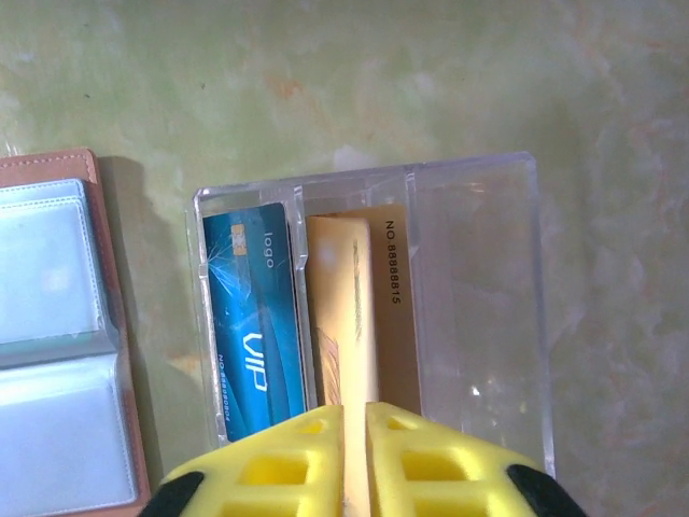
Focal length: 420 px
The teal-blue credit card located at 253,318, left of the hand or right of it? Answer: Left.
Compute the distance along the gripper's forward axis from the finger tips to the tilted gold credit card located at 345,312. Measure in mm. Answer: 32 millimetres.
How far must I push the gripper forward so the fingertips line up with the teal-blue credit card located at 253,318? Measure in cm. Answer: 5.5 centimetres.
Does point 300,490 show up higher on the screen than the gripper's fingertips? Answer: No.
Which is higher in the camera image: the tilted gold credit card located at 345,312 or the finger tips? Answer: The tilted gold credit card located at 345,312.
